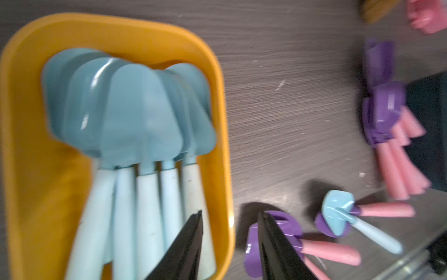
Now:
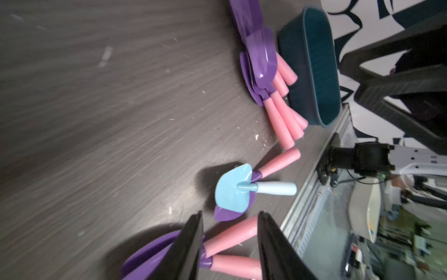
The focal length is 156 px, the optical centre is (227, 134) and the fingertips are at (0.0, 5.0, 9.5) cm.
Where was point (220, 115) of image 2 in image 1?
[334, 142]
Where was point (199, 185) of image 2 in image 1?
[307, 190]
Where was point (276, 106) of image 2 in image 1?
[392, 153]
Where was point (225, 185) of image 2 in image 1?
[330, 201]
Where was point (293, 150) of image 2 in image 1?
[406, 204]
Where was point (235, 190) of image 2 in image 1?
[333, 211]
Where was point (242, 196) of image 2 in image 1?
[338, 221]
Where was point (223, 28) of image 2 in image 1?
[353, 76]
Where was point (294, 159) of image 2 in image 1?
[404, 215]
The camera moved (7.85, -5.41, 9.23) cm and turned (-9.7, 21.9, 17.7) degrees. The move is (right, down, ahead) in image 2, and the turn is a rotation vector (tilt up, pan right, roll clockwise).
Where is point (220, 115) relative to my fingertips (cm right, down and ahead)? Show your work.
Match in image 1: (334, 142)
Lens distortion: small
Corrected for the turn = (334, 142) rotated by (9.7, -21.9, -17.7) degrees = (258, 96)
Shift in x = 258 - 220 = 38 px
Pixels from centre = 258 - 227 = 31 px
Depth = (focal length × move right - pixels from centre × move ahead) / shift = (156 × 7.85 - 31 × 9.23) / 38 = (1224.6 - 286.13) / 38 = 938.47 / 38 = 24.7 cm
Right of the camera = (x - centre x) × depth / focal length = (220 - 227) × 24.7 / 156 = -1.1 cm
Down from the camera = (y - centre y) × depth / focal length = (115 - 134) × 24.7 / 156 = -3.0 cm
From the fingertips = (right, down, depth) - fingertips = (-1.1, -3.0, 24.7) - (0.0, 5.0, 9.5) = (-1.1, -8.0, 15.2) cm
Between the fingers? no
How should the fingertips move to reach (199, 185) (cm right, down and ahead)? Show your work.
Match in image 1: (307, 190)
Lens distortion: small
Corrected for the turn = (307, 190) rotated by (9.7, -21.9, -17.7) degrees = (248, 143)
Shift in x = 248 - 199 = 49 px
Pixels from centre = 248 - 227 = 21 px
Depth = (focal length × move right - pixels from centre × move ahead) / shift = (156 × 7.85 - 21 × 9.23) / 49 = (1224.6 - 193.83) / 49 = 1030.77 / 49 = 21.0 cm
Right of the camera ≈ -3.7 cm
Down from the camera ≈ 6.3 cm
From the fingertips = (right, down, depth) - fingertips = (-3.7, 6.3, 21.0) - (0.0, 5.0, 9.5) = (-3.7, 1.3, 11.5) cm
Between the fingers? no
